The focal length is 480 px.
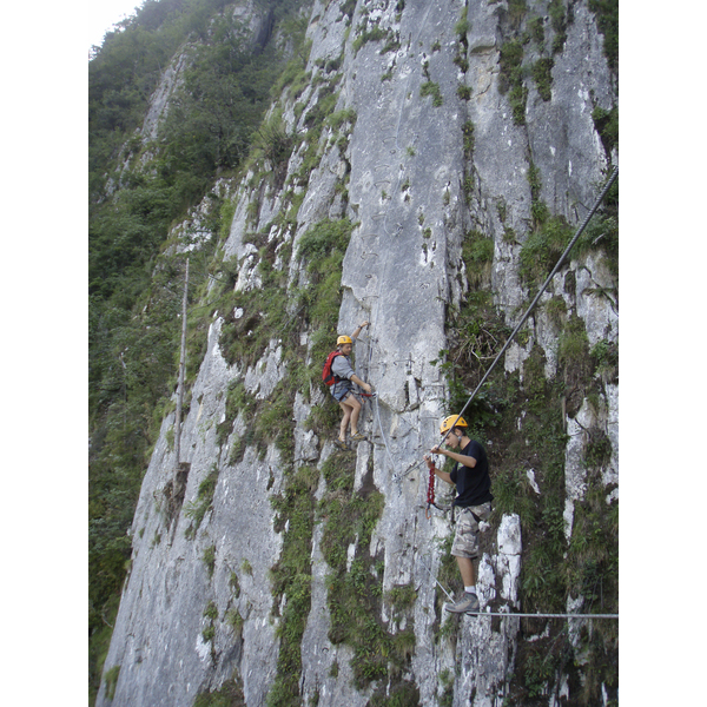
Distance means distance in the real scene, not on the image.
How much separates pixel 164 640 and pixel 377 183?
35.3ft

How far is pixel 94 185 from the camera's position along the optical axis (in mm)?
30266

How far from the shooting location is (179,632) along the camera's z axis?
9.62 metres

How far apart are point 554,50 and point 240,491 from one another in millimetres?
10935

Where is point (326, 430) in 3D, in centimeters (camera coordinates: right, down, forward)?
(-51, 149, 918)

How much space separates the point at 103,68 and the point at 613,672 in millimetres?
48026

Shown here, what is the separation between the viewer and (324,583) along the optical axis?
7750 millimetres

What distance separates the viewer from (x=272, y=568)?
863 centimetres

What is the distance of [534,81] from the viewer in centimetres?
940

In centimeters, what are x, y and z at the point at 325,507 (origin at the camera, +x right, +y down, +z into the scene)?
(-49, 272, 842)

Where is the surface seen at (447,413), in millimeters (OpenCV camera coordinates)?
(1459, 927, 7426)

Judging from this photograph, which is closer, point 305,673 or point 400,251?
point 305,673

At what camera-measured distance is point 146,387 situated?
18.0 meters

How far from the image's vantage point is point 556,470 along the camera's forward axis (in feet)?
21.2

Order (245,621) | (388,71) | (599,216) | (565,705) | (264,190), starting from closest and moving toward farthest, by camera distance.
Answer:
(565,705), (599,216), (245,621), (388,71), (264,190)

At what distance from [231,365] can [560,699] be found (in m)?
9.47

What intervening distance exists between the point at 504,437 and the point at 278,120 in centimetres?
1351

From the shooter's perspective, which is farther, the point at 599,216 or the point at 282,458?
the point at 282,458

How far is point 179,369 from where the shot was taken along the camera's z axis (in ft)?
45.3

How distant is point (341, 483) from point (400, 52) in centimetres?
1058

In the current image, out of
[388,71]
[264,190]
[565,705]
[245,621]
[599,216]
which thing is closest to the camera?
[565,705]

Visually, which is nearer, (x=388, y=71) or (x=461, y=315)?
(x=461, y=315)

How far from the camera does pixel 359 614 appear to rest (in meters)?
7.10
